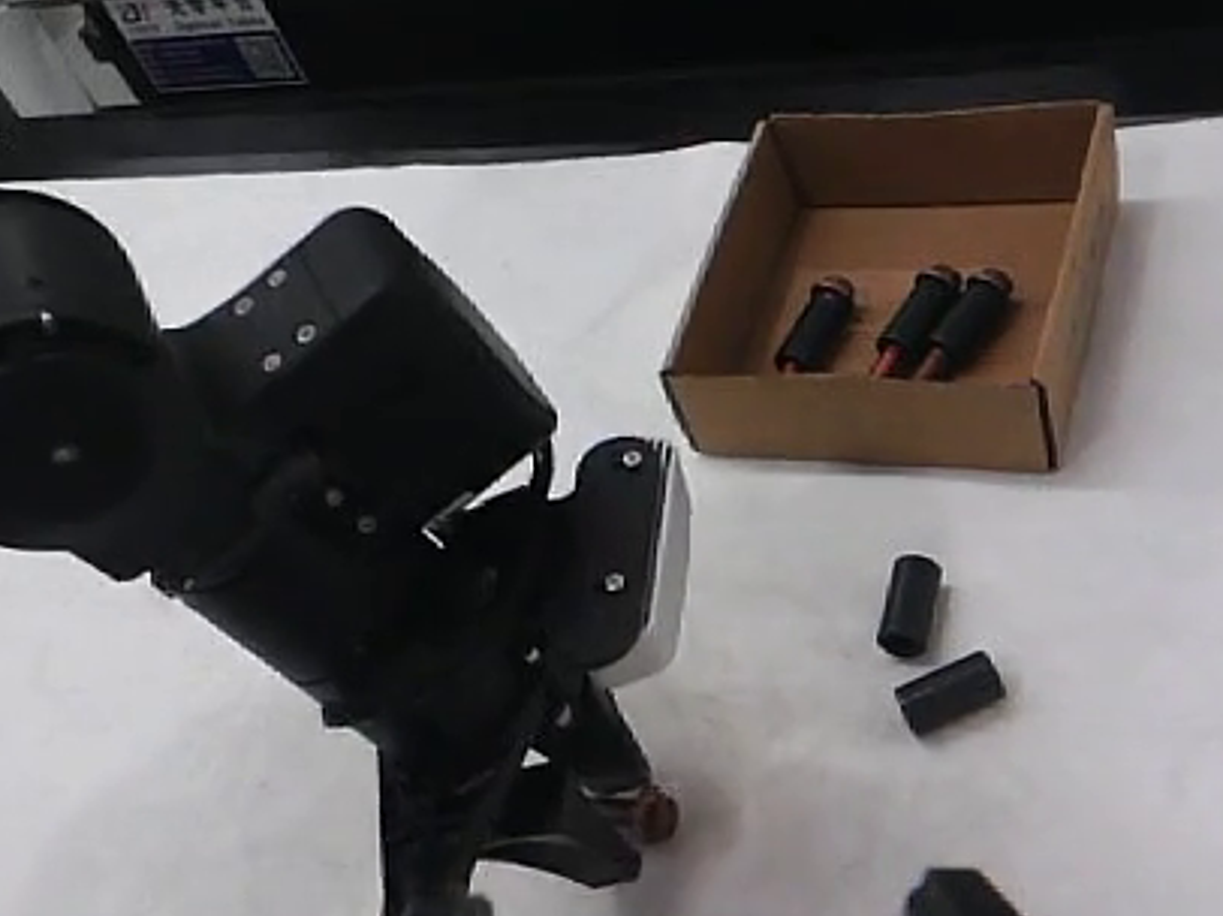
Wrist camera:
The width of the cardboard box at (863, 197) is 16 centimetres.
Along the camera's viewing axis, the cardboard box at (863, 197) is 66 centimetres out.
